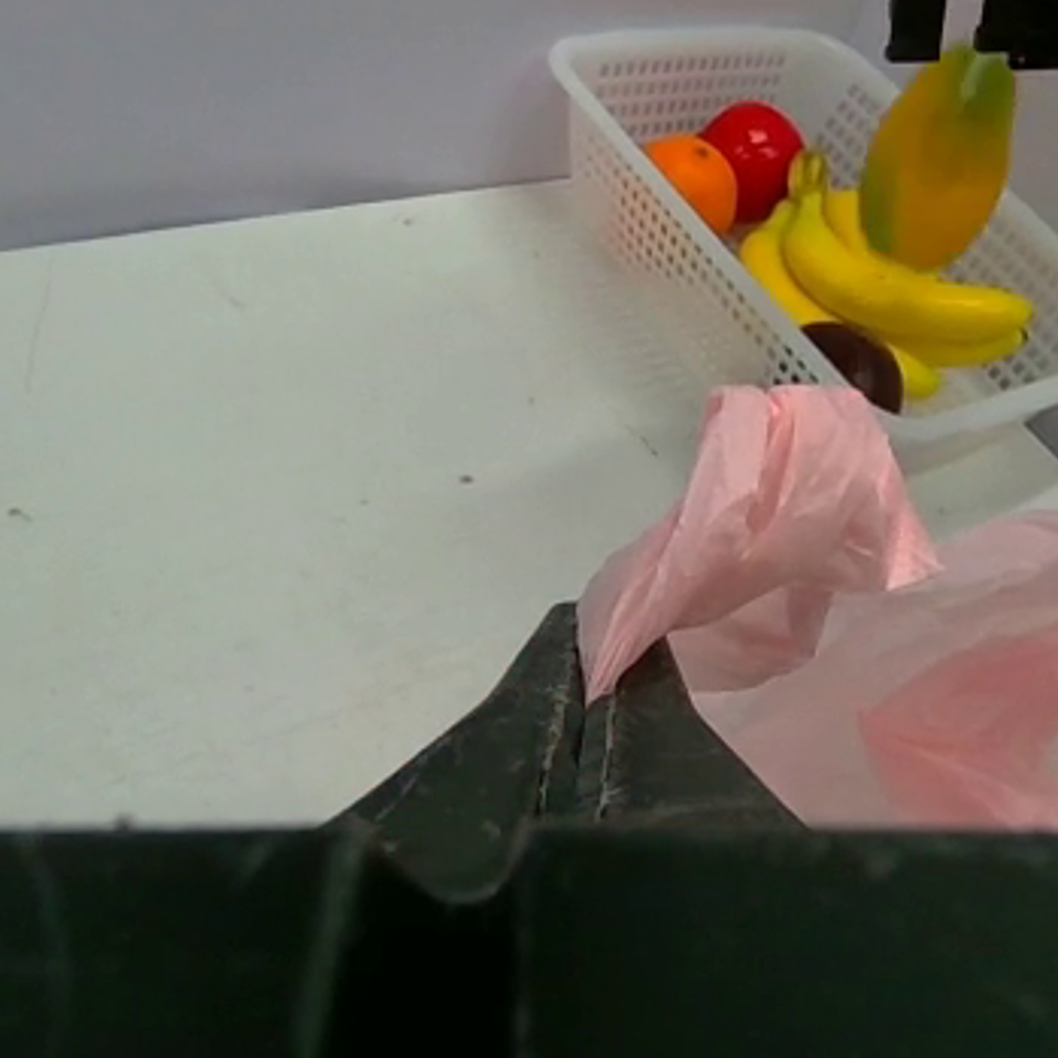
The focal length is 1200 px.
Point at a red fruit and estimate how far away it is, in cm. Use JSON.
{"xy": [750, 131], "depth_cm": 77.9}
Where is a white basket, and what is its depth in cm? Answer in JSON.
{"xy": [656, 83], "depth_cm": 77.7}
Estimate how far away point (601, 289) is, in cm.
74.7
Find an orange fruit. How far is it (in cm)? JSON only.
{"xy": [695, 162], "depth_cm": 73.7}
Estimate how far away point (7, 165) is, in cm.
59.2
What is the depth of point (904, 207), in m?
0.573
